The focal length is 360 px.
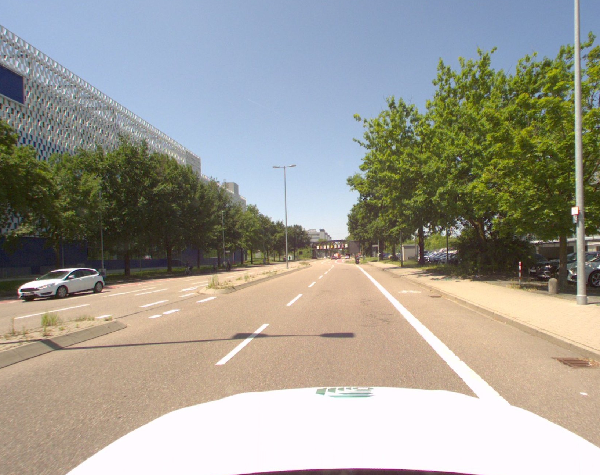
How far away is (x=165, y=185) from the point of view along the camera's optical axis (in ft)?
137

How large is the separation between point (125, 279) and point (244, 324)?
39173mm

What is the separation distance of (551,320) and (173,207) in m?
41.4

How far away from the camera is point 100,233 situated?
127 feet

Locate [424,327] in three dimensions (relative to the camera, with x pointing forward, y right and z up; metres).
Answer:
(7.11, 2.61, -1.86)

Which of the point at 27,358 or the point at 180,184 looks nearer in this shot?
the point at 27,358

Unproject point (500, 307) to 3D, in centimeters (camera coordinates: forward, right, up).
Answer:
(848, 511, -176)

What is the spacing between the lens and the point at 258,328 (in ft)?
25.4

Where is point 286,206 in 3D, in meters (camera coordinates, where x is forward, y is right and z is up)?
(35.92, -1.16, 2.99)

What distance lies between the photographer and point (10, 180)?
78.5 feet

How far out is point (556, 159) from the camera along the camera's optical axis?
9.72 metres

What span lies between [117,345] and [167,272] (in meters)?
49.6

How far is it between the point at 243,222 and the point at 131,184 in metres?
31.0

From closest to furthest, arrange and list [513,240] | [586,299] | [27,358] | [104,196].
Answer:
[27,358], [586,299], [513,240], [104,196]

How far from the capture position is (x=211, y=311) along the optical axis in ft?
33.5

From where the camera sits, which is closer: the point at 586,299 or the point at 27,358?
the point at 27,358

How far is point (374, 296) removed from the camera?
1283 cm

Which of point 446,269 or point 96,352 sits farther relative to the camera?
point 446,269

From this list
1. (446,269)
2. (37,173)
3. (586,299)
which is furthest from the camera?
(37,173)

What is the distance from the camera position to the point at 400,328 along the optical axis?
7125mm

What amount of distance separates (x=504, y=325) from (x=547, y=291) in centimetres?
497

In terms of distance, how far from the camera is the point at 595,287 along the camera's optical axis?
11.0 metres

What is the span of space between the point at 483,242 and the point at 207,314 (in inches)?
672
